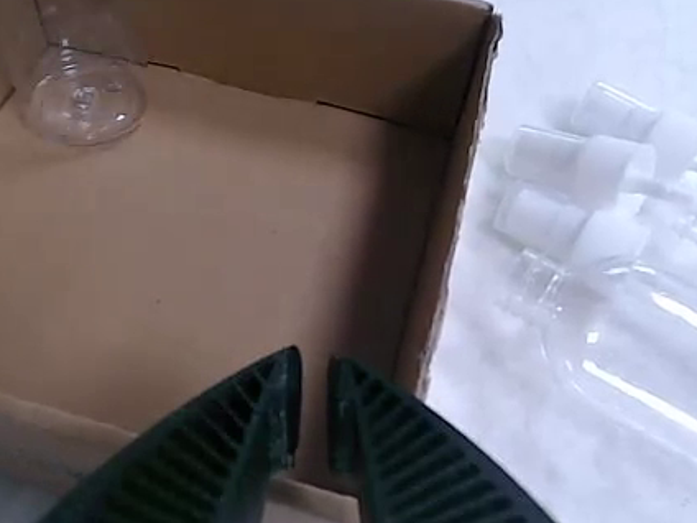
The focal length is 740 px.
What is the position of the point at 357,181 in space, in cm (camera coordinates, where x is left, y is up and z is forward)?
(-0.3, 2.6, 24.1)

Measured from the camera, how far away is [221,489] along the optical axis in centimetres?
10.0

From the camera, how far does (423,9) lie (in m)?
0.217

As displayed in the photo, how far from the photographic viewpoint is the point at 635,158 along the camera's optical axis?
0.221 m

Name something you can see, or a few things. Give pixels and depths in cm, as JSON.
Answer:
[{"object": "box", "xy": [268, 18], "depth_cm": 23.5}]

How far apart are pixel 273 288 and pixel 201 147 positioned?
0.195 feet

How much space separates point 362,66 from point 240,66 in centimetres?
4.3

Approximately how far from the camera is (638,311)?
0.720ft

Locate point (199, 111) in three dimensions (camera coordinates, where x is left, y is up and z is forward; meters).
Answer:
(0.051, 0.051, 0.253)

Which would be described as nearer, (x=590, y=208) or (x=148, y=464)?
(x=148, y=464)

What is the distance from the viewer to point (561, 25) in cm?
29.5

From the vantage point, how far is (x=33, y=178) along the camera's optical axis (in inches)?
9.14

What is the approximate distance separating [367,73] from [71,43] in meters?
0.094

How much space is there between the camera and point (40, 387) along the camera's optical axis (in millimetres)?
196

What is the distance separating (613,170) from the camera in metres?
0.218

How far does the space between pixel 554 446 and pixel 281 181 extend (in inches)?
4.52

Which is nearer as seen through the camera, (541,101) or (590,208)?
(590,208)

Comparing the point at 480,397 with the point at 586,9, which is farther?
the point at 586,9
